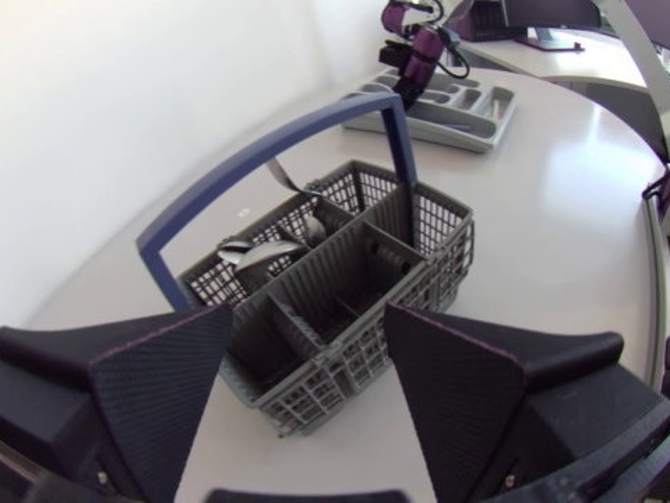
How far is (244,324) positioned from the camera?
239 millimetres

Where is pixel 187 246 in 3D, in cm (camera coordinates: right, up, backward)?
(-24.1, 0.5, -48.0)

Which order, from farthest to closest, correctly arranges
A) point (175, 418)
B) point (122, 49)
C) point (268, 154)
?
point (122, 49) > point (268, 154) > point (175, 418)

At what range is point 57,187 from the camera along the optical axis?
43.8 cm

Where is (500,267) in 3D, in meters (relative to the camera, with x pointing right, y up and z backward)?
(0.192, -0.021, -0.332)

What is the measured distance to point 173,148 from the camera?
0.628 meters

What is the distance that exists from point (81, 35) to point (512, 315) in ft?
2.719

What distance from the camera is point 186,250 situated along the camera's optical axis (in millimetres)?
475

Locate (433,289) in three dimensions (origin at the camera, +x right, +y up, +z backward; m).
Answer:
(0.082, -0.032, -0.253)

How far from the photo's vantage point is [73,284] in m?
0.483

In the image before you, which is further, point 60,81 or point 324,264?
point 60,81

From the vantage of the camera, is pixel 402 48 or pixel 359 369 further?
pixel 402 48

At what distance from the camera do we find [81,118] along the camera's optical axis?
43.2 cm

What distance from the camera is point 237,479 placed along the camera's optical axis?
0.228 m

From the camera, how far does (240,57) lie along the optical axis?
0.672 metres

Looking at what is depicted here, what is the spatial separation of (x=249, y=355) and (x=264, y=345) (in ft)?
0.053

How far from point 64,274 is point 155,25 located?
0.580 meters

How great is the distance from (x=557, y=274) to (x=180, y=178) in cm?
75.0

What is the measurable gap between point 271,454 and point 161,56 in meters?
0.738

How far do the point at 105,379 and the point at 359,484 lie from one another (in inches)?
10.16

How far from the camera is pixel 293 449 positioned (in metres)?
0.246

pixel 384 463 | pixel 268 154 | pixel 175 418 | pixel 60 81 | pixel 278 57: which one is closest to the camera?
pixel 175 418

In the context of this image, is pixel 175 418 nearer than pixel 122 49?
Yes
